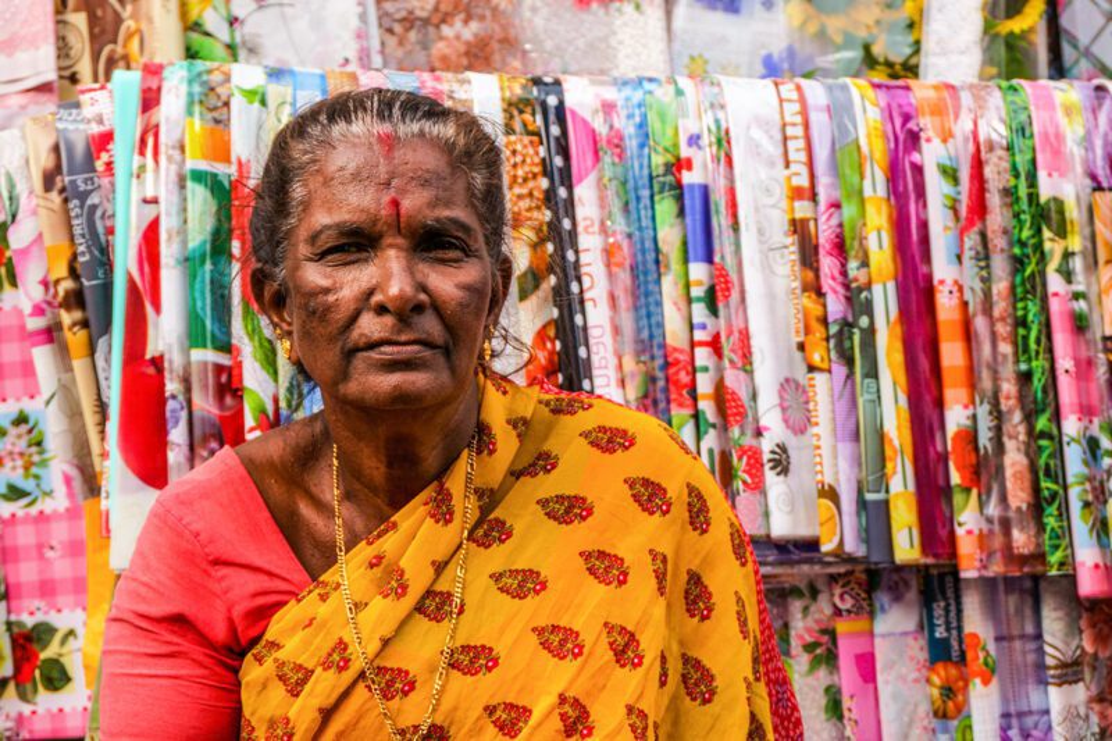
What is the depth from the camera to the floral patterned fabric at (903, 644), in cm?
291.4
